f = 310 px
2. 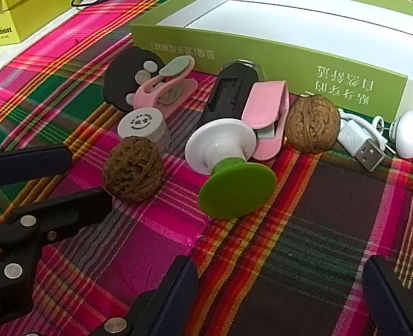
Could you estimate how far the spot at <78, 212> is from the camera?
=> 127 mm
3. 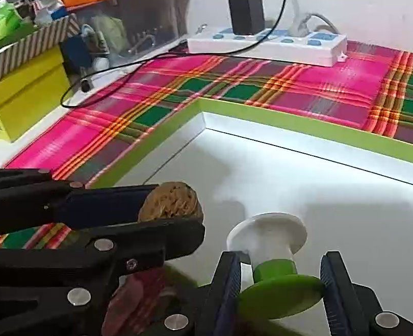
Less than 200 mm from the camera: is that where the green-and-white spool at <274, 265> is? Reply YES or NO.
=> YES
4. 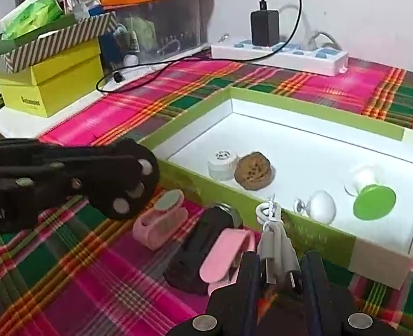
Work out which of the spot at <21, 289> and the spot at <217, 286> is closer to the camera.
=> The spot at <217, 286>
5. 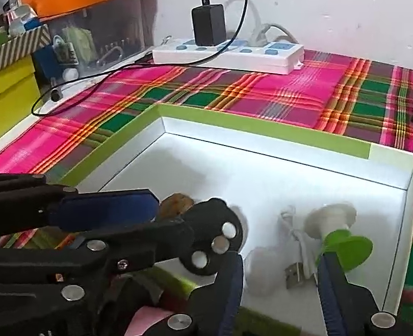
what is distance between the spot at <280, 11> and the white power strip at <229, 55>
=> 136 mm
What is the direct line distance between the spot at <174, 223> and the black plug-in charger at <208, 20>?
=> 403 mm
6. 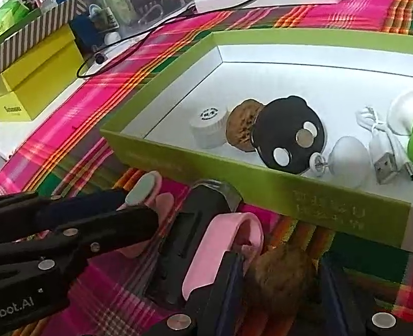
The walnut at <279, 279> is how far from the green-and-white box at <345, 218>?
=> 41 mm
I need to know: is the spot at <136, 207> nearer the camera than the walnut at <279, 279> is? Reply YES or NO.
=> NO
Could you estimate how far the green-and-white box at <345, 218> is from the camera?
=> 120 mm
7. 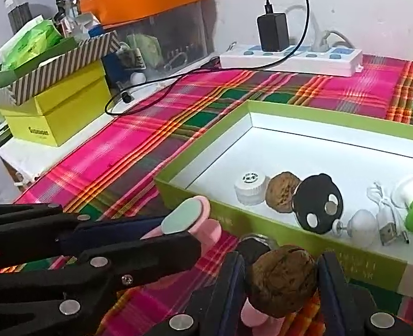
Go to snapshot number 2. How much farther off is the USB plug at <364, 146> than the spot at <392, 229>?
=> 22 mm
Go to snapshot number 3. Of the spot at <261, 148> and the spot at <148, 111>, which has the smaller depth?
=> The spot at <261, 148>
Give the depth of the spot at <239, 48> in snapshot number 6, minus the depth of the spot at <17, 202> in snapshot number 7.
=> -109 mm
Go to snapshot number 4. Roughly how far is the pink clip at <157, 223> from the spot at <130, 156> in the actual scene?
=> 71 mm
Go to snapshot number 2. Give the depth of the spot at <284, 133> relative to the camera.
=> 153 mm
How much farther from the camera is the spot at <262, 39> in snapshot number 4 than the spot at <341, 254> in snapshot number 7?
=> 358 mm
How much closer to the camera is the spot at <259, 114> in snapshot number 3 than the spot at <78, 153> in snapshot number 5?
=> 82 mm
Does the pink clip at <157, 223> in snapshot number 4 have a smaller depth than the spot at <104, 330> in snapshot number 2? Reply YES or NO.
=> NO
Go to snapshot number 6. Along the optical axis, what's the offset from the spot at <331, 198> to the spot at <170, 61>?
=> 244 mm
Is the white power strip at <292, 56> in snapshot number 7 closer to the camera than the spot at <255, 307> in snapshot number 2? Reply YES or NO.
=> NO
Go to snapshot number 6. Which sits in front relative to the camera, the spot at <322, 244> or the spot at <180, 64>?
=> The spot at <322, 244>
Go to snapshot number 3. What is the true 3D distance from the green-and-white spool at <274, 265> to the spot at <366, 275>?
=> 82 mm
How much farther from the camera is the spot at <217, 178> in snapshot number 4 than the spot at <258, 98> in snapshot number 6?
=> 39 mm
